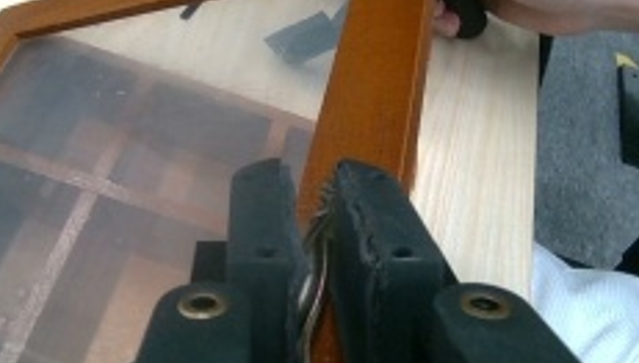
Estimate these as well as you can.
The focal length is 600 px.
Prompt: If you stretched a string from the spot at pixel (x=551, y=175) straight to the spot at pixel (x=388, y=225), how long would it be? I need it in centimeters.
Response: About 134.4 centimeters.

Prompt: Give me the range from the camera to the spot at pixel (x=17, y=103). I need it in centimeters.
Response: Depth: 24.6 centimeters.

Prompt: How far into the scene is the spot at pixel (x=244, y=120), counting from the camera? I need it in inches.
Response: It's roughly 7.8 inches from the lens.

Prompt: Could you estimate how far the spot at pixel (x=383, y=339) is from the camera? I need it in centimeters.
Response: About 8.0 centimeters from the camera.

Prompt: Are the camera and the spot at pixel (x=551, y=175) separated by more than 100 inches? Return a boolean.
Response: false

